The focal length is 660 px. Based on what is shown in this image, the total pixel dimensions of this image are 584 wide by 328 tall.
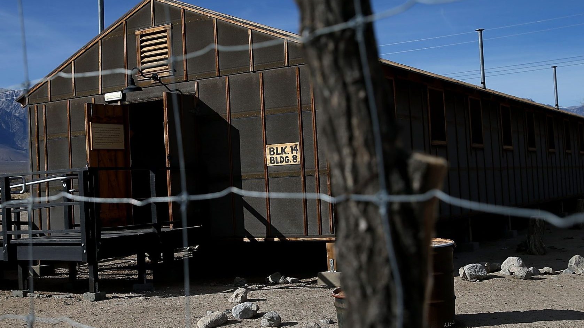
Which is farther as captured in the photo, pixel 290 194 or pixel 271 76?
pixel 271 76

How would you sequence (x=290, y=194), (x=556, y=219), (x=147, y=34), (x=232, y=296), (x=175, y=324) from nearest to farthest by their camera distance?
(x=556, y=219) < (x=290, y=194) < (x=175, y=324) < (x=232, y=296) < (x=147, y=34)

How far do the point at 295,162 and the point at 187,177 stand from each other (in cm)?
191

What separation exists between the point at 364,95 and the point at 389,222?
0.42m

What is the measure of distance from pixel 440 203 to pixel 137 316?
22.7 feet

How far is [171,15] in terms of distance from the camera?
11.3 meters

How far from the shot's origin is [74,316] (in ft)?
26.1

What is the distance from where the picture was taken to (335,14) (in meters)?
2.15

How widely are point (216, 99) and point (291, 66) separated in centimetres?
155

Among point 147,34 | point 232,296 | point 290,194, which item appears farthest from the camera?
point 147,34

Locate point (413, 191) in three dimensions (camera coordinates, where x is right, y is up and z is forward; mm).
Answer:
(387, -88, 2123)

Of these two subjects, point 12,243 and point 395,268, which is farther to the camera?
point 12,243

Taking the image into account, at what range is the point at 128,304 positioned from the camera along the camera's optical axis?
8760 mm

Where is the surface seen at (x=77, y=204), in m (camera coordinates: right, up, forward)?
(-3.16, -0.60, 9.56)

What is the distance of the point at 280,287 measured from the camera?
10.1 metres

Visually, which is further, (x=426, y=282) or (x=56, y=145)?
(x=56, y=145)

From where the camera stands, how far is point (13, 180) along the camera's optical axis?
51.0 metres

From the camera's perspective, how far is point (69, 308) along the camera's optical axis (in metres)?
8.53

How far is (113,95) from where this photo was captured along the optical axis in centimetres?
1156

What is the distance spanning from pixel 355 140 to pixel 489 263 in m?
10.1

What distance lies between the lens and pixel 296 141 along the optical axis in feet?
33.6

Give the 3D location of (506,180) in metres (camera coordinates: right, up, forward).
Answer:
(5.46, -0.41, 17.15)

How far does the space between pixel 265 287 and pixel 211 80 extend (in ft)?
11.6
